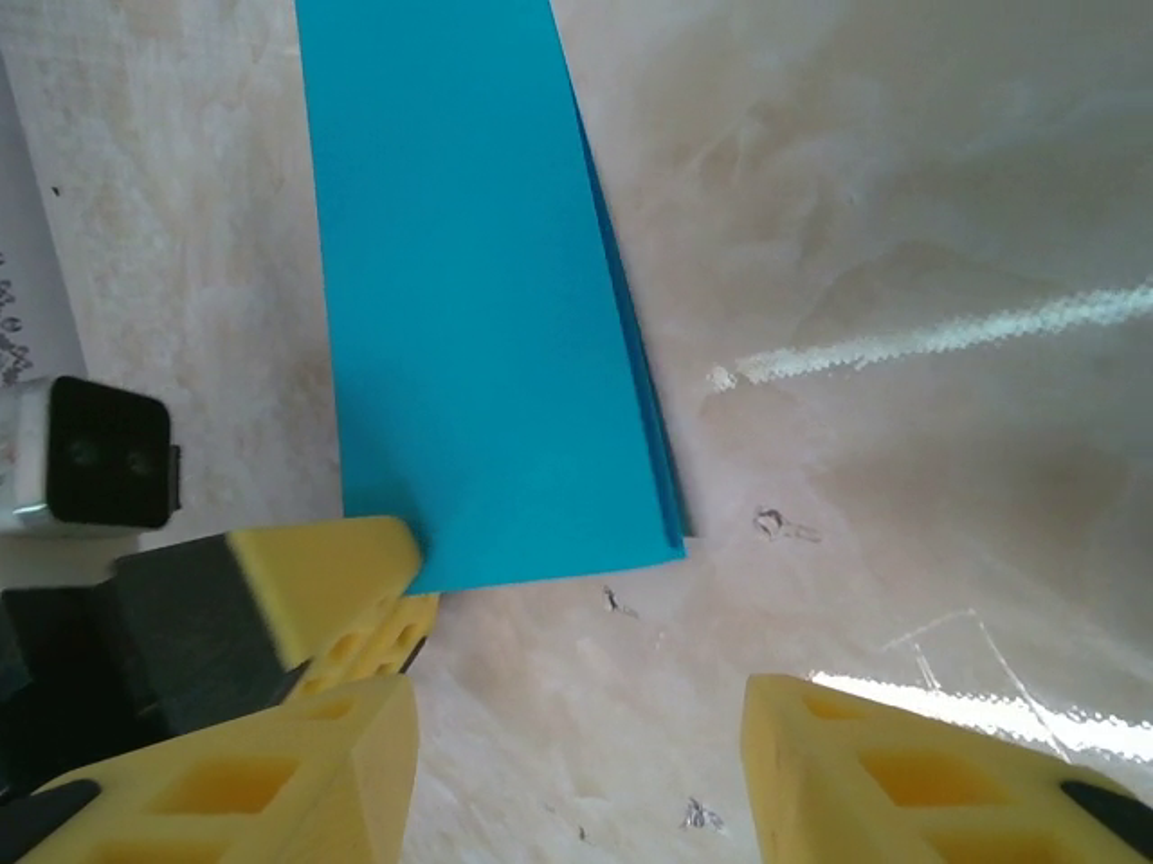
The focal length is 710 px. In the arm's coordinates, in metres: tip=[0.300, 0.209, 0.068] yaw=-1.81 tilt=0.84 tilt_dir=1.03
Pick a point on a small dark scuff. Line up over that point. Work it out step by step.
Small dark scuff: at (770, 521)
Going straight down, the gripper lands at: (809, 578)
Offset right in the picture ≈ -0.009 m
Offset up in the picture ≈ 0.009 m
Picture right, in the arm's axes = (cos(yaw), sin(yaw)) = (cos(-1.81), sin(-1.81)) = (-0.237, -0.972)
Picture up, in the arm's axes = (-sin(yaw), cos(yaw)) = (0.972, -0.237)
Move = offset right × picture right + offset up × picture up = -0.009 × (-0.237, -0.972) + 0.009 × (0.972, -0.237) = (0.011, 0.007) m
Target = tip + move = (0.300, 0.209) + (0.011, 0.007) = (0.311, 0.216) m
Distance to move = √(0.011² + 0.007²) = 0.013 m
Lined up to begin with (within 0.02 m)? 0.013 < 0.02, so yes
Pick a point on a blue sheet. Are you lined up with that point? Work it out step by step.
Blue sheet: at (498, 413)
Going straight down, the gripper lands at: (809, 578)
Offset right in the picture ≈ -0.081 m
Offset up in the picture ≈ 0.023 m
Picture right, in the arm's axes = (cos(yaw), sin(yaw)) = (cos(-1.81), sin(-1.81)) = (-0.237, -0.972)
Picture up, in the arm's axes = (-sin(yaw), cos(yaw)) = (0.972, -0.237)
Move = offset right × picture right + offset up × picture up = -0.081 × (-0.237, -0.972) + 0.023 × (0.972, -0.237) = (0.042, 0.073) m
Target = tip + move = (0.300, 0.209) + (0.042, 0.073) = (0.342, 0.282) m
Distance to move = √(0.042² + 0.073²) = 0.084 m
Lined up (within 0.02 m)? 0.084 ≥ 0.02, so no
